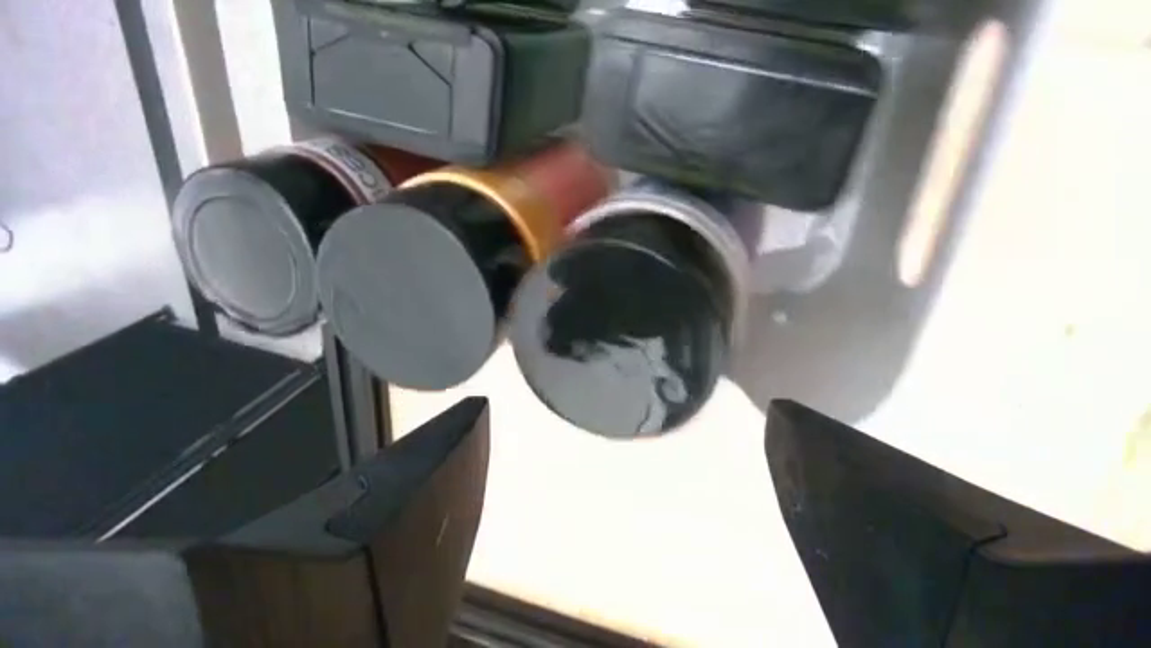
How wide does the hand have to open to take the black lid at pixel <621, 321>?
41 mm.
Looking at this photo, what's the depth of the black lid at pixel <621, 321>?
105 mm.
